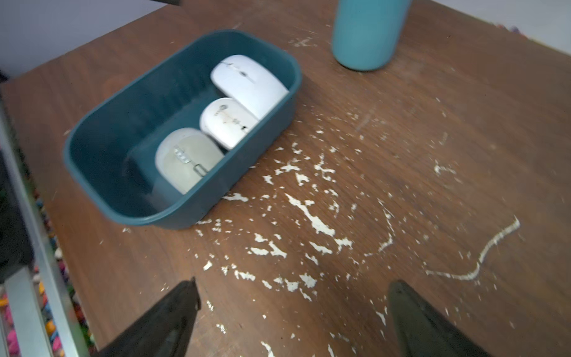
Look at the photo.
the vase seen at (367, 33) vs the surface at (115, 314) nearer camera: The surface at (115, 314)
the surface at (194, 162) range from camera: 22 cm
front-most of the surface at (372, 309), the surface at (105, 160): The surface at (372, 309)
